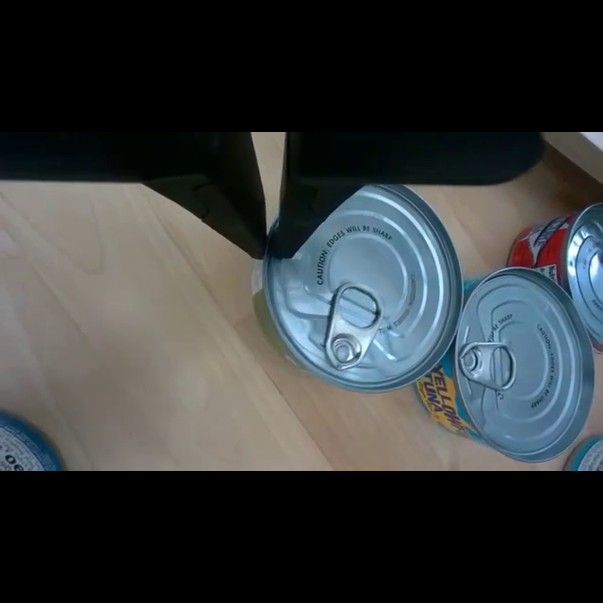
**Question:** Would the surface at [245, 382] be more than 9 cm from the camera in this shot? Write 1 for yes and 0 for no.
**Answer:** 1

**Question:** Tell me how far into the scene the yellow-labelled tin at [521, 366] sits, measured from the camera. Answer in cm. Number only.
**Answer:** 12.9

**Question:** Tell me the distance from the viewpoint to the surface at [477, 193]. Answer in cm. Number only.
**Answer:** 18.1

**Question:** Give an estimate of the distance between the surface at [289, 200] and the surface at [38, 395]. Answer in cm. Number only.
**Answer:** 11.1

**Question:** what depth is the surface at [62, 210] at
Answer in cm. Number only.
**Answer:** 11.3

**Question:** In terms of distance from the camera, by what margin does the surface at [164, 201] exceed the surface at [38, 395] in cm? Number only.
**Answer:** 2.0

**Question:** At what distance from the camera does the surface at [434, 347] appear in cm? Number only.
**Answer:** 10.9

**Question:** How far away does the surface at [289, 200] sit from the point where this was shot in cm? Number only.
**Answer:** 6.5

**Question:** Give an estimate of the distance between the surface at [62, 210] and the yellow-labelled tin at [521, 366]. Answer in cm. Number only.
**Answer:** 19.4

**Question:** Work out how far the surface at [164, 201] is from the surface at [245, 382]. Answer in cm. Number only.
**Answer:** 8.2

